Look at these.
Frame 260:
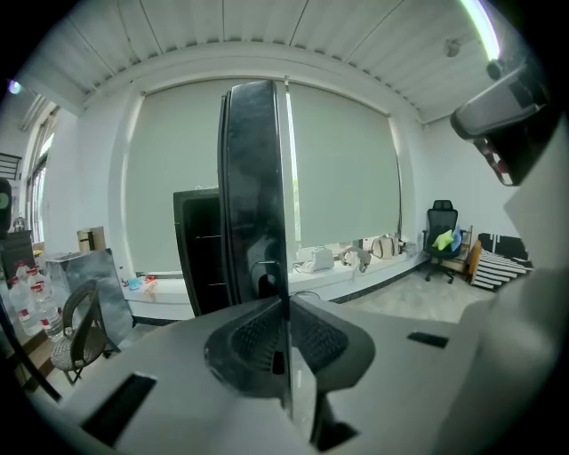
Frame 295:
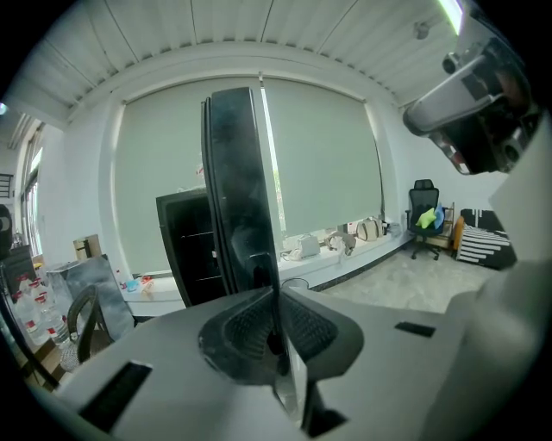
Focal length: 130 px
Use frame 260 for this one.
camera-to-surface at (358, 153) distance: 54.3 inches
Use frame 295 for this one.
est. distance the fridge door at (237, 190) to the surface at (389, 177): 94.4 inches
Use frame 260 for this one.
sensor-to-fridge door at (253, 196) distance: 4.1 inches
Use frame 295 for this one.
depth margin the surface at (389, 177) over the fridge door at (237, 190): 56.7 inches
